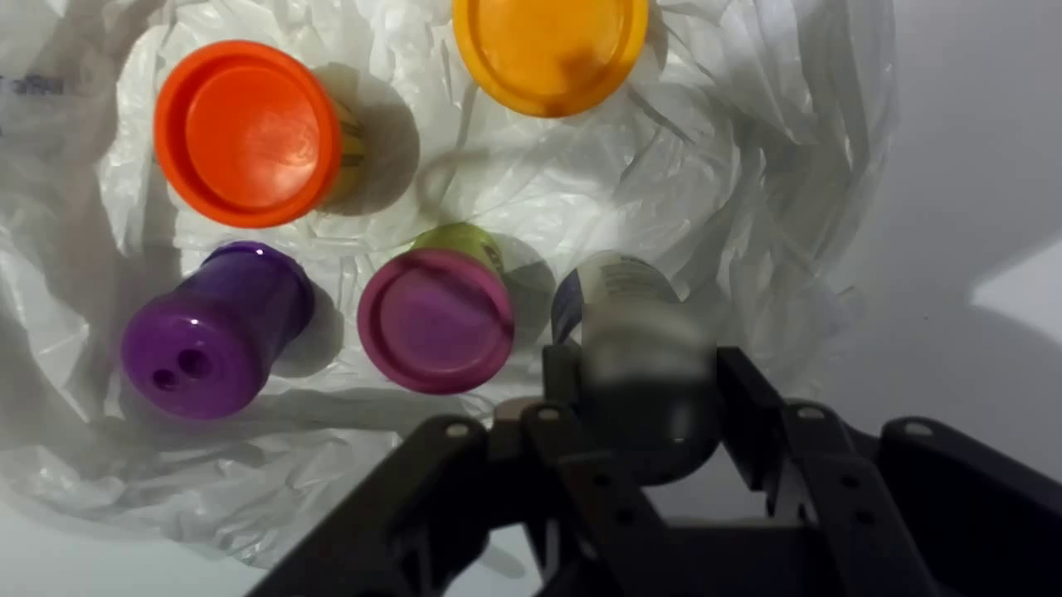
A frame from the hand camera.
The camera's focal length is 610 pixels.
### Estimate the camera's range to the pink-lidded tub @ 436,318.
Around 199 millimetres.

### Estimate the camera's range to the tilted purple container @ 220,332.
Around 195 millimetres.

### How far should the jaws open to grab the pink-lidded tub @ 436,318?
50 millimetres or so.

